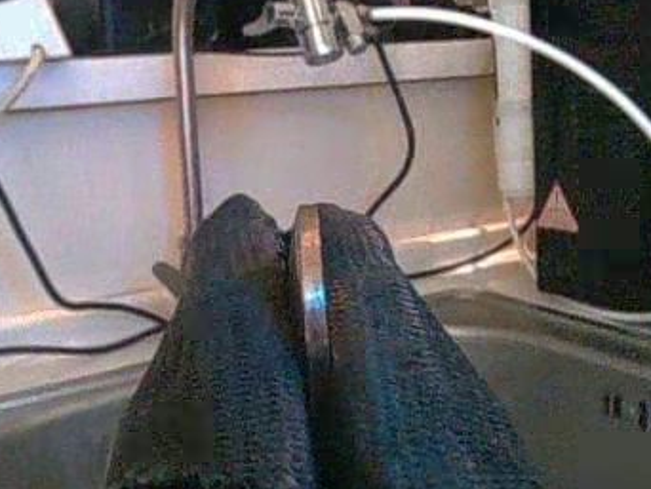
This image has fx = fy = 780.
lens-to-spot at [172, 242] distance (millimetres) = 646
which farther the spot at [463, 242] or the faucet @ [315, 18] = spot at [463, 242]
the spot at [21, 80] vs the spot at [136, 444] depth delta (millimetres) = 425
